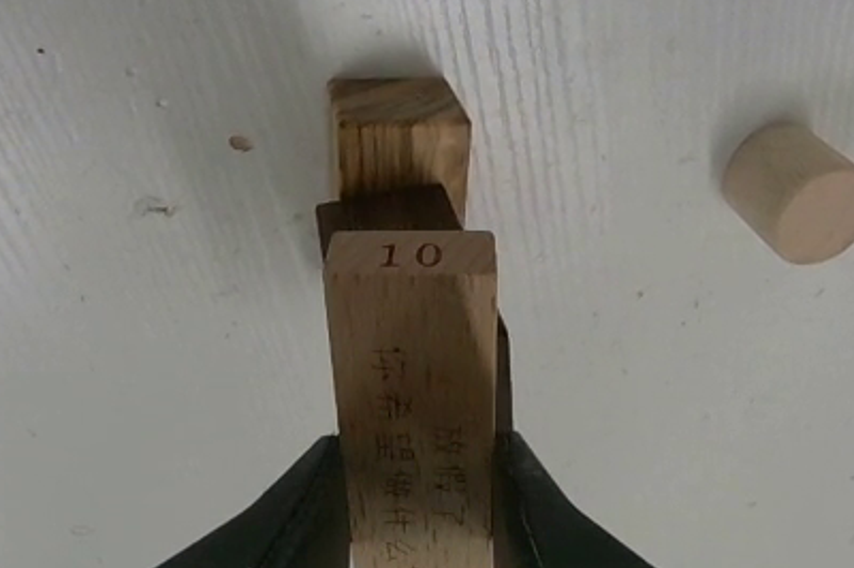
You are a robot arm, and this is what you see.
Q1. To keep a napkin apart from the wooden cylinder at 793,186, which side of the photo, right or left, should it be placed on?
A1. left

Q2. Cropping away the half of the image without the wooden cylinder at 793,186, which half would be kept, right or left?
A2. right

